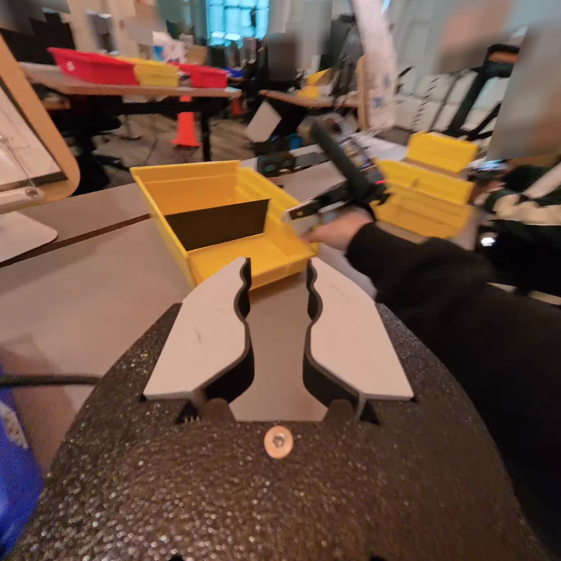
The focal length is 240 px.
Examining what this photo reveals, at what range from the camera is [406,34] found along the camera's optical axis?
4.950 meters

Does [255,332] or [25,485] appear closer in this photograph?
[25,485]

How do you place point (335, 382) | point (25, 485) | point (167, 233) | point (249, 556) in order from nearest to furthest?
point (249, 556) → point (335, 382) → point (25, 485) → point (167, 233)

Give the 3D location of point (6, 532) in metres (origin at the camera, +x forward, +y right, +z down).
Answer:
(0.144, -0.168, 0.154)

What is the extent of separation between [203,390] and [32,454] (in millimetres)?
257

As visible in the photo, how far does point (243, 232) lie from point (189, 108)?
184.8 centimetres

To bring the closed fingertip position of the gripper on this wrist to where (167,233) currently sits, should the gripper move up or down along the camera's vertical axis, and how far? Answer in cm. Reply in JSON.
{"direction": "up", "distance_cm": 5.1}

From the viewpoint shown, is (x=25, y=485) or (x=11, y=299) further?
(x=11, y=299)

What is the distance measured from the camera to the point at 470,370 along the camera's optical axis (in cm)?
20.4

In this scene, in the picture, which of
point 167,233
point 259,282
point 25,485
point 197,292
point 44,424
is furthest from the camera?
point 259,282

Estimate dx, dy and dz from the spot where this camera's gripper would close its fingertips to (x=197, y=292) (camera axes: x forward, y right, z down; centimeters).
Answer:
(-4.4, -3.5, 1.6)

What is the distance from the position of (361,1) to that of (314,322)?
48.33 inches

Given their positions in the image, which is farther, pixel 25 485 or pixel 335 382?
pixel 25 485

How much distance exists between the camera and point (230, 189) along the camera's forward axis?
0.537 m

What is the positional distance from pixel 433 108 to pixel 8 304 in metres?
5.891

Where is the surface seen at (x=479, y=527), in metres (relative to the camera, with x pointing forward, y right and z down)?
(0.039, 0.033, 0.041)

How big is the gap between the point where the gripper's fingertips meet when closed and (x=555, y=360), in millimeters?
216

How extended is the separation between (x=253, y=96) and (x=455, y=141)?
3.084 metres

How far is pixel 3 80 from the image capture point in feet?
0.976

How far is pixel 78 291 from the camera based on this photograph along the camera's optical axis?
1.093 ft

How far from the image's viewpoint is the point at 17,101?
30.8cm

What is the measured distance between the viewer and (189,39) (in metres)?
4.023

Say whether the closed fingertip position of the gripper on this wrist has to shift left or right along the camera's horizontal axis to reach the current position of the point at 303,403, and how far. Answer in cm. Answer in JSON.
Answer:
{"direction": "right", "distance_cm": 2.6}

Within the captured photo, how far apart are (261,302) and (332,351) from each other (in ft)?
0.954

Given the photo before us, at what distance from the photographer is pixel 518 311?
195 millimetres

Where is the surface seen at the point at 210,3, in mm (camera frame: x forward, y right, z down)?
(4894, -1449, -5756)

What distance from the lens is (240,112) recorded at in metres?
4.888
